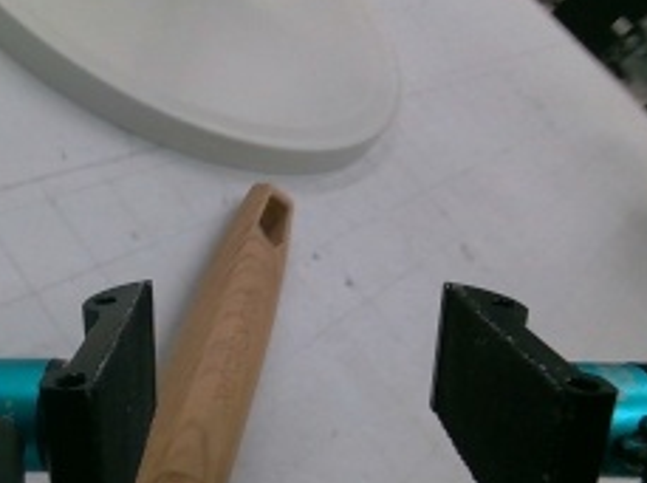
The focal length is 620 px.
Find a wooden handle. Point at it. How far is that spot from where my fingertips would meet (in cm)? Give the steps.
Where the fingertips would meet: at (289, 342), depth ~ 11.4 cm
Wooden handle: at (210, 374), depth ~ 14.0 cm
Forward = object depth - fingertip depth = 14.0 - 11.4 = 2.6 cm
Right of the fingertips ~ -1.6 cm
Down from the fingertips ~ 0.9 cm
Total distance = sqrt(forward**2 + right**2 + down**2) = sqrt(2.6**2 + (-1.6)**2 + 0.9**2) = 3.2 cm
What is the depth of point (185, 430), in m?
0.129
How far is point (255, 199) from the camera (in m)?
0.187
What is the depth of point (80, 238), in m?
0.164
